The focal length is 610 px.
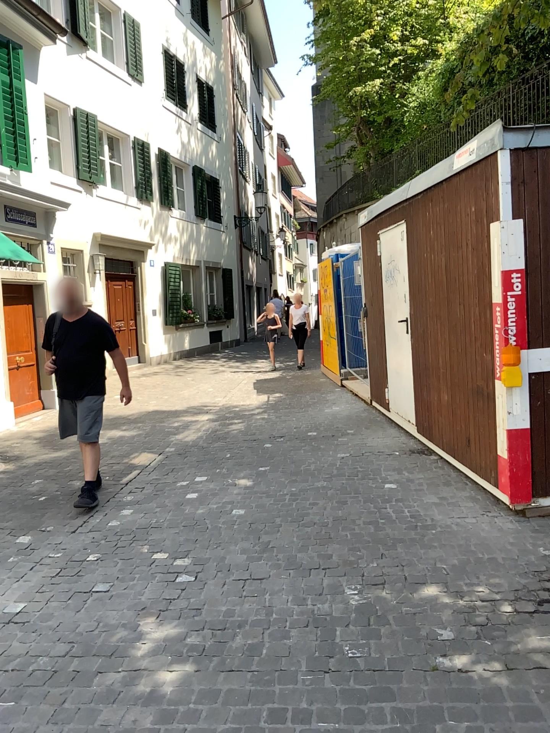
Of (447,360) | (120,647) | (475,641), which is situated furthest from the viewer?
(447,360)

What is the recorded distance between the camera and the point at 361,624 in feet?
9.26

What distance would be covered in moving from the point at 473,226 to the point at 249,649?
310cm

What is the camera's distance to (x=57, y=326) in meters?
4.86

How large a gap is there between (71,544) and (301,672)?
6.97ft

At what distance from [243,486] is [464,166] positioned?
9.59 ft

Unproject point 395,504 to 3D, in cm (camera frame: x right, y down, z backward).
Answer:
(85, 99, -435)

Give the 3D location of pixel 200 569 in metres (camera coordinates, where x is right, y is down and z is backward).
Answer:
(-0.44, 1.18, -3.53)

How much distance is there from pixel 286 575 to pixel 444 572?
0.85 meters

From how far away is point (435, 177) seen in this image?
4.40 metres

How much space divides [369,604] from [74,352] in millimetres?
3064

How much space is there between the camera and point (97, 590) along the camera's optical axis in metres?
3.37

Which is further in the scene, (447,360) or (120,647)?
(447,360)

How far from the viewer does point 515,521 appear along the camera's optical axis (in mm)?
3875

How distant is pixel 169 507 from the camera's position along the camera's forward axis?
462cm

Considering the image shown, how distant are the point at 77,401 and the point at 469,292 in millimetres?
3164

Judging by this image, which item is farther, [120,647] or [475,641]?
[120,647]

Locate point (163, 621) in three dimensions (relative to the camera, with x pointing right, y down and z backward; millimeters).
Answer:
(-550, 1253, -2982)

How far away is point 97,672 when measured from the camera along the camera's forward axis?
2.61 metres

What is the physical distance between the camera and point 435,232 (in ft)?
15.8

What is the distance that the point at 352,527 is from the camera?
13.1 feet

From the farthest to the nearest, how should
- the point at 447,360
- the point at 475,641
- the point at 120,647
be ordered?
the point at 447,360
the point at 120,647
the point at 475,641
